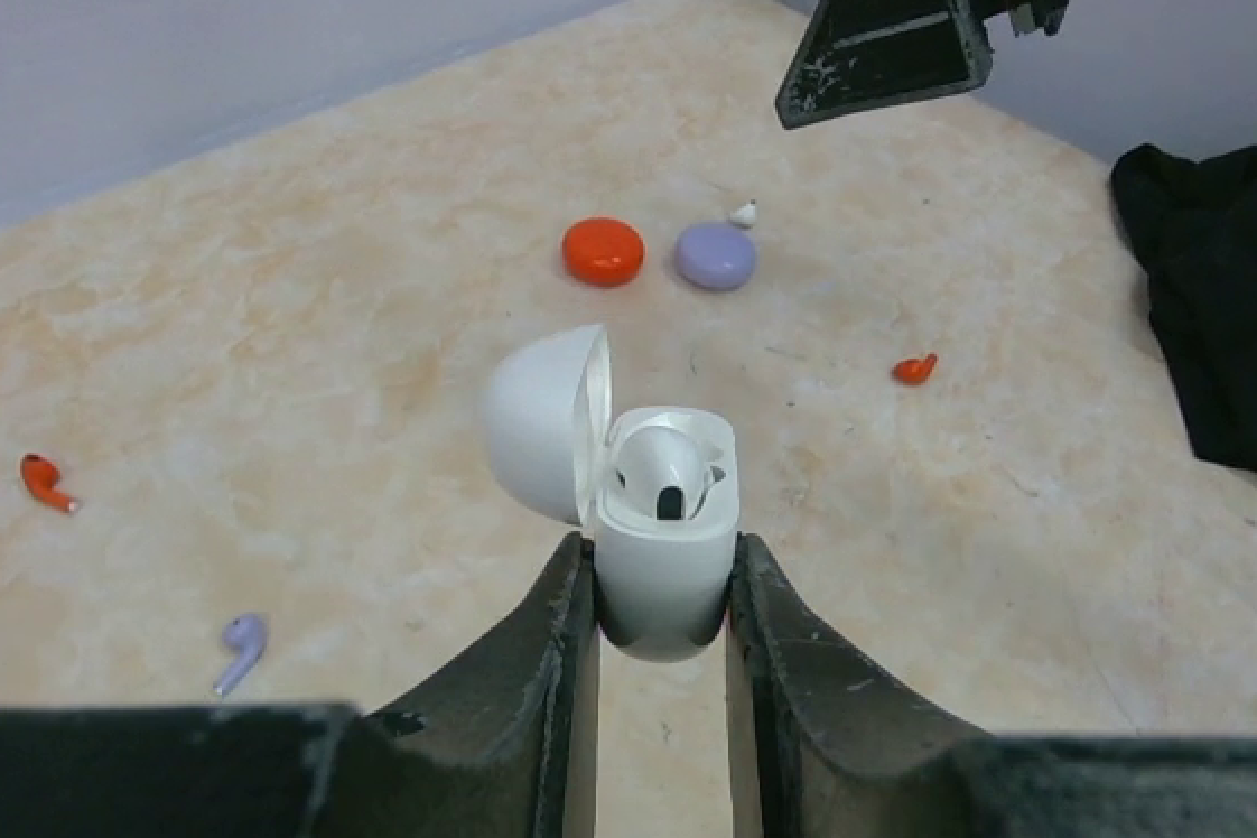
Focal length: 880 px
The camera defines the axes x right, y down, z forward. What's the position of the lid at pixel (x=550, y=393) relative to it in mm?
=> [-16, -7, 121]
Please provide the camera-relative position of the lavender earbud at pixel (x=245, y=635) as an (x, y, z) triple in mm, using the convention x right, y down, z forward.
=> [-168, 76, 349]
